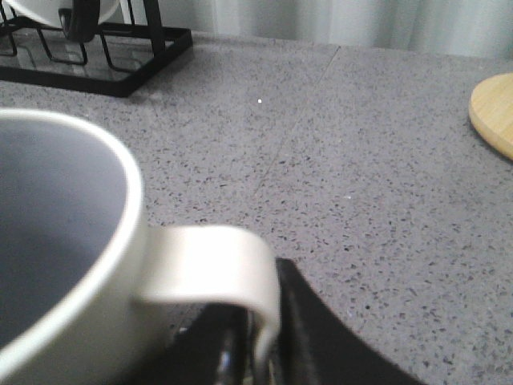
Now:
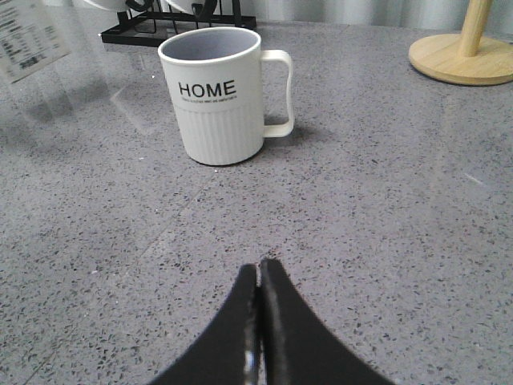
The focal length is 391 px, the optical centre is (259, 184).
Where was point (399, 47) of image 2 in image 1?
[437, 93]
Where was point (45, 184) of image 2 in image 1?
out of view
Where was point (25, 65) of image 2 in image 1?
out of view
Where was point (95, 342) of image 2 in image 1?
out of view
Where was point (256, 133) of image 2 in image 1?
out of view
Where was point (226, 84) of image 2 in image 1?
out of view
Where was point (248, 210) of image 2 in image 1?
out of view
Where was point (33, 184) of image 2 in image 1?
out of view
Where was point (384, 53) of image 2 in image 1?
[414, 104]
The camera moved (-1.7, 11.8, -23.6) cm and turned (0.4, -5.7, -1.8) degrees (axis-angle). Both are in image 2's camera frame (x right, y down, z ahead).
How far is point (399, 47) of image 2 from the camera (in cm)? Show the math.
Same point in image 1: (437, 93)
Lens distortion: small
Corrected for the turn = (437, 93) rotated by (-0.4, 5.7, 1.8) degrees = (489, 98)
Shift in x = 489 − 399 = 90 px
Pixels from centre = 489 − 259 = 230 px
Depth = (focal length × move right − pixels from centre × move ahead) / shift = (391 × (-1.7) − 230 × (-23.6)) / 90 = (-664.7 − (-5428)) / 90 = 4763.3 / 90 = 52.9 cm
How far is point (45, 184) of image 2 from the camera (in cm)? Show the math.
Same point in image 1: out of view, so can't triangulate
Depth ≈ 34.5 cm
